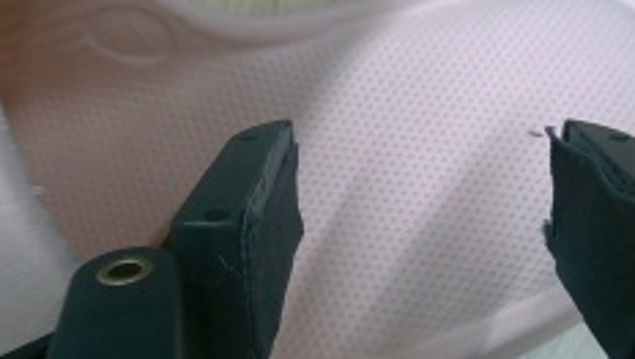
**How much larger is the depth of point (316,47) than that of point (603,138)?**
6.4 cm.

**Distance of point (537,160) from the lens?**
14.2 cm.

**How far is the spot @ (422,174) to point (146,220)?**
6.7 cm.

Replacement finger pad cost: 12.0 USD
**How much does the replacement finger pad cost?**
12.0 USD

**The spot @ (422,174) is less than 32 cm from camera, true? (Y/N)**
Y.

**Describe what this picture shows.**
Two dark gripper fingers are open above a pale pinkish-white surface with a pattern of small dots and a raised rim.

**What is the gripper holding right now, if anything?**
Nothing, it's empty

